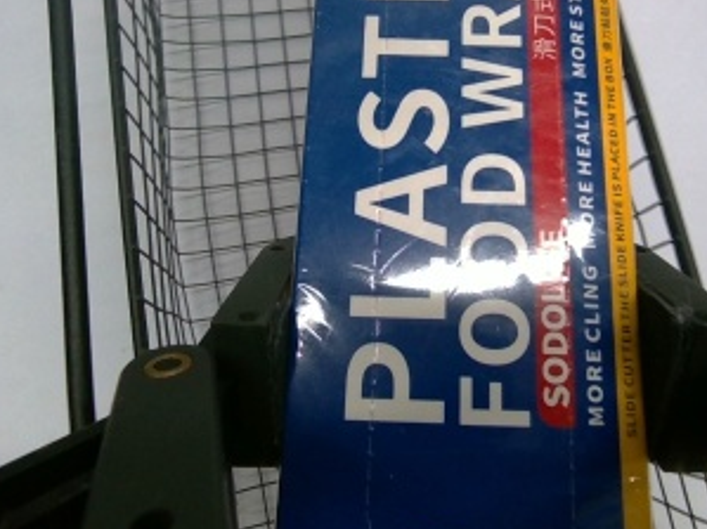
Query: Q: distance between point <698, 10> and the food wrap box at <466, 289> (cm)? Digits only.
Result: 26.4
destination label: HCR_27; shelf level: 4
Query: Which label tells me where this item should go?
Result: HCR_27
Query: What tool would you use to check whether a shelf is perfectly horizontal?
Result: a spirit level
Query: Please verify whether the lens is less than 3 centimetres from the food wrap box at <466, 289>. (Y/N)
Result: N.
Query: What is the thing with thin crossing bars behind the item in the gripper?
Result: a wire basket
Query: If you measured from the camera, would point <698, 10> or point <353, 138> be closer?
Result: point <353, 138>
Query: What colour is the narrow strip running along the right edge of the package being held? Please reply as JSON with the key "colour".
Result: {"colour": "yellow"}
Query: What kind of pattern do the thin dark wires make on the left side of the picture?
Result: They cross each other to form a grid of small openings.
